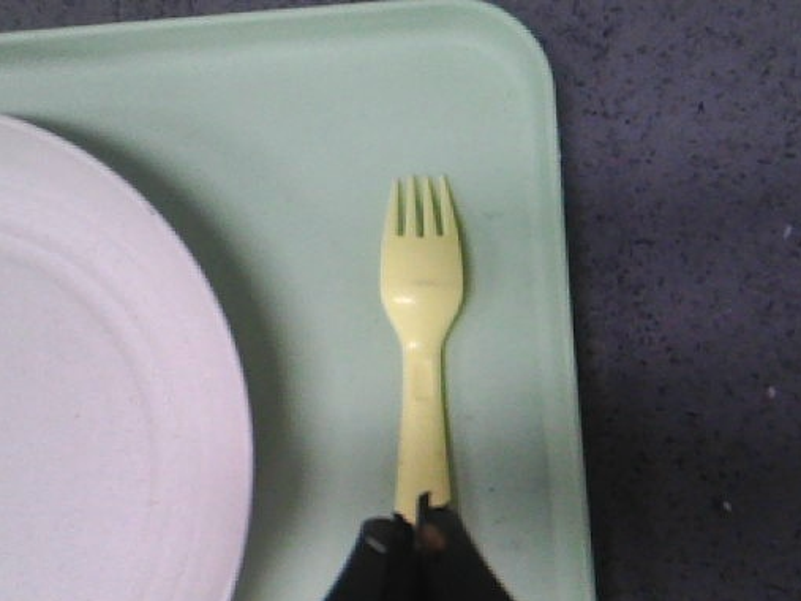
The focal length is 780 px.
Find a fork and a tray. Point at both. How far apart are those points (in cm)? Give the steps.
Fork: at (422, 249), depth ~ 24.3 cm
Tray: at (264, 127), depth ~ 25.9 cm
Offset in the image plane ~ 6.7 cm
Depth offset = 25.9 - 24.3 = 1.6 cm
Total distance = sqrt(offset in the image plane**2 + depth offset**2) = sqrt(6.7**2 + 1.6**2) = 6.9 cm
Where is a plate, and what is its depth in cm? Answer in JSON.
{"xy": [75, 427], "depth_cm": 24.6}
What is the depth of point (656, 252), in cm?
24.7
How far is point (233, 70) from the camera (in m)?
0.26
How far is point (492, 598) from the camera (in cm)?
8.7
